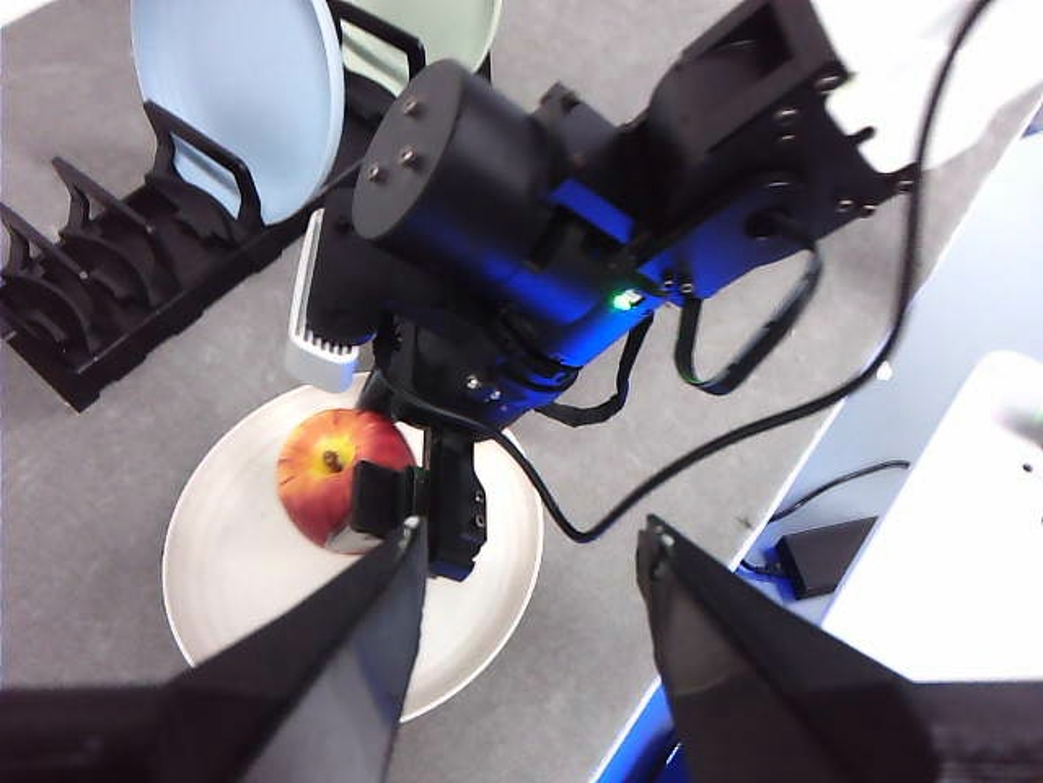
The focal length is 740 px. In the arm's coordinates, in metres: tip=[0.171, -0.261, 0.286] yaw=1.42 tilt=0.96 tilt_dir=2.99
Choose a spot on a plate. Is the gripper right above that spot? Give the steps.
Plate: at (228, 604)
Where the gripper would land: (538, 774)
Offset right in the picture ≈ -0.163 m
Offset up in the picture ≈ 0.079 m
Picture right, in the arm's axes = (cos(yaw), sin(yaw)) = (cos(1.42), sin(1.42)) = (0.150, 0.989)
Picture up, in the arm's axes = (-sin(yaw), cos(yaw)) = (-0.989, 0.150)
Move = offset right × picture right + offset up × picture up = -0.163 × (0.150, 0.989) + 0.079 × (-0.989, 0.150) = (-0.103, -0.149) m
Target = tip + move = (0.171, -0.261) + (-0.103, -0.149) = (0.068, -0.410) m
Length of the move = √((-0.103)² + (-0.149)²) = 0.181 m
Lined up (within 0.02 m)? 0.181 ≥ 0.02, so no
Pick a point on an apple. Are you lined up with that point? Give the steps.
Apple: at (326, 465)
Where the gripper would land: (538, 774)
Offset right in the picture ≈ -0.102 m
Offset up in the picture ≈ 0.122 m
Picture right, in the arm's axes = (cos(yaw), sin(yaw)) = (cos(1.42), sin(1.42)) = (0.150, 0.989)
Picture up, in the arm's axes = (-sin(yaw), cos(yaw)) = (-0.989, 0.150)
Move = offset right × picture right + offset up × picture up = -0.102 × (0.150, 0.989) + 0.122 × (-0.989, 0.150) = (-0.136, -0.083) m
Target = tip + move = (0.171, -0.261) + (-0.136, -0.083) = (0.035, -0.344) m
Length of the move = √((-0.136)² + (-0.083)²) = 0.159 m
Lined up (within 0.02 m)? 0.159 ≥ 0.02, so no
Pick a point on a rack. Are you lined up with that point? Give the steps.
Rack: at (98, 310)
Where the gripper would land: (538, 774)
Offset right in the picture ≈ -0.276 m
Offset up in the picture ≈ 0.258 m
Picture right, in the arm's axes = (cos(yaw), sin(yaw)) = (cos(1.42), sin(1.42)) = (0.150, 0.989)
Picture up, in the arm's axes = (-sin(yaw), cos(yaw)) = (-0.989, 0.150)
Move = offset right × picture right + offset up × picture up = -0.276 × (0.150, 0.989) + 0.258 × (-0.989, 0.150) = (-0.297, -0.234) m
Target = tip + move = (0.171, -0.261) + (-0.297, -0.234) = (-0.126, -0.495) m
Length of the move = √((-0.297)² + (-0.234)²) = 0.378 m
Lined up (within 0.02 m)? 0.378 ≥ 0.02, so no
